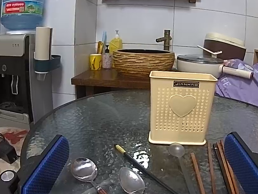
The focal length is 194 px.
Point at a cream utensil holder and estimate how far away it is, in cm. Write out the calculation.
Location: (181, 108)
Edge pixels: (150, 107), (210, 110)
Size in pixels = √((210 − 150)² + (110 − 107)²) = 60 px
Actual size ≈ 13.0 cm
Distance from the camera = focal length × actual size ÷ size in pixels = 194 × 13.0 ÷ 60 = 42.0 cm
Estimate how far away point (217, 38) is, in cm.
120.0
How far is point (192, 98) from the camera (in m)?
0.393
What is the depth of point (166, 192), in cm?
27.0
